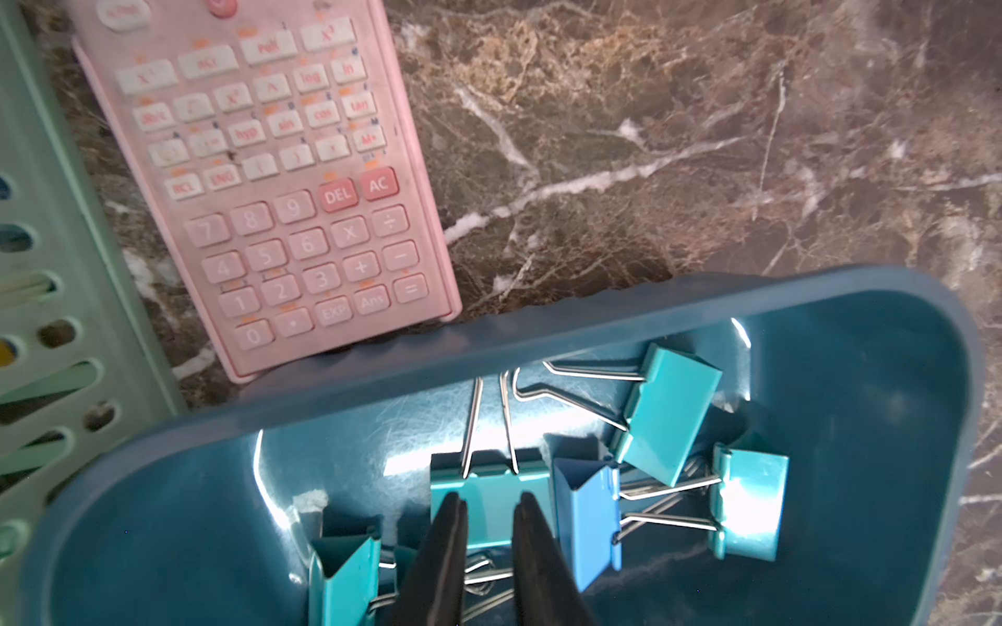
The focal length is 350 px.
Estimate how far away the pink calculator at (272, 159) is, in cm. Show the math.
Real size ≈ 7.8 cm
Opposite edges: (142, 194), (414, 122)
Size in the image = √((414 − 142)² + (194 − 122)²) = 281 px
Distance from the camera = focal length × real size / size in the image = 350 × 7.8 / 281 = 9.7 cm
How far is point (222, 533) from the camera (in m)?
0.123
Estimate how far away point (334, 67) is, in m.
0.098
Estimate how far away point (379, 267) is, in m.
0.112
